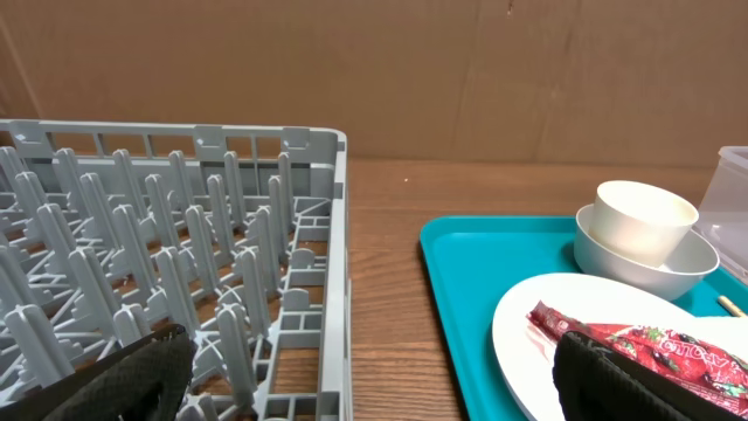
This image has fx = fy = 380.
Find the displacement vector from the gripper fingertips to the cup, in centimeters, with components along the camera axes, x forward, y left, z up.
23.5, -23.9, 2.8
